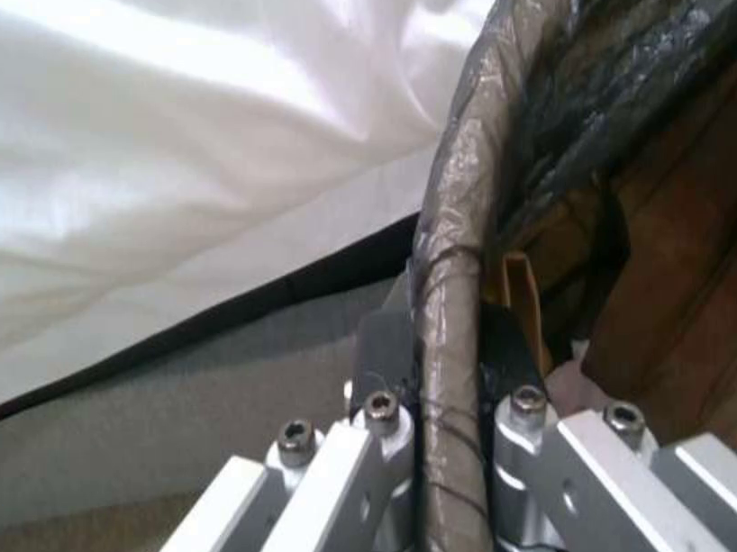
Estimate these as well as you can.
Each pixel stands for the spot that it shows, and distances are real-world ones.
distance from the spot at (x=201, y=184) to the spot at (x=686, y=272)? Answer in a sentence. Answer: My estimate is 10.5 inches.
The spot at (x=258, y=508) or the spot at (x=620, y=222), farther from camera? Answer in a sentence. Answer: The spot at (x=620, y=222) is further away.
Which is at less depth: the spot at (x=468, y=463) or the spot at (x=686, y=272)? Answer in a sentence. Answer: The closer one is the spot at (x=468, y=463).
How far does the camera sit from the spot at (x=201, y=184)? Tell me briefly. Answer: Looks like 11.1 inches.
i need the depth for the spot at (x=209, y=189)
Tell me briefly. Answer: 11.2 inches.
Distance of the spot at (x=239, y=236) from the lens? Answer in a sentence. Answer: That's 12.4 inches.
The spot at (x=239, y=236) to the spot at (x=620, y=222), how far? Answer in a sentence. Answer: That's roughly 9.4 inches.
